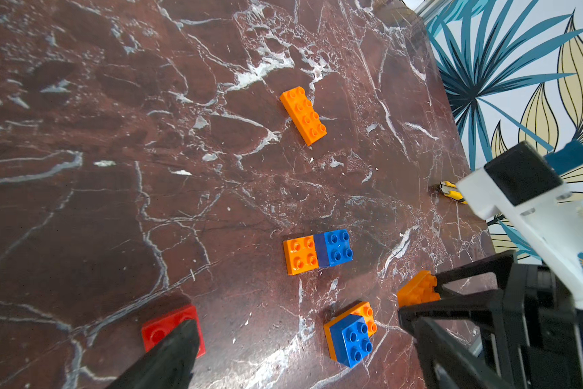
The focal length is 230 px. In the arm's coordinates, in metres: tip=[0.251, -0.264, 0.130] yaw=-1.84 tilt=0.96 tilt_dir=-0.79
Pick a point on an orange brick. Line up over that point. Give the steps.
Orange brick: pixel (298, 106)
Spot straight below the gripper: (222, 305)
Offset right in the picture ~ 0.060 m
Offset up in the picture ~ 0.201 m
Picture right, in the arm's axes = (cos(yaw), sin(yaw)) = (cos(-1.84), sin(-1.84)) = (-0.266, -0.964)
Picture up, in the arm's axes = (-sin(yaw), cos(yaw)) = (0.964, -0.266)
Move = offset right * picture right + offset up * picture up = 0.060 * (-0.266, -0.964) + 0.201 * (0.964, -0.266) = (0.178, -0.111) m
Goal = tip + move = (0.251, -0.264) + (0.178, -0.111) = (0.429, -0.375) m
Distance to move = sqrt(0.178**2 + (-0.111)**2) = 0.210 m
Lined up before the move (within 0.02 m)? 0.210 >= 0.02, so no
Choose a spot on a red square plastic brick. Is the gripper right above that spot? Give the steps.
Red square plastic brick: pixel (160, 326)
Spot straight below the gripper: (222, 305)
Offset right in the picture ~ -0.044 m
Offset up in the picture ~ -0.008 m
Picture right, in the arm's axes = (cos(yaw), sin(yaw)) = (cos(-1.84), sin(-1.84)) = (-0.266, -0.964)
Picture up, in the arm's axes = (-sin(yaw), cos(yaw)) = (0.964, -0.266)
Move = offset right * picture right + offset up * picture up = -0.044 * (-0.266, -0.964) + (-0.008) * (0.964, -0.266) = (0.004, 0.045) m
Goal = tip + move = (0.251, -0.264) + (0.004, 0.045) = (0.255, -0.219) m
Distance to move = sqrt(0.004**2 + 0.045**2) = 0.045 m
Lined up (within 0.02 m)? 0.045 >= 0.02, so no
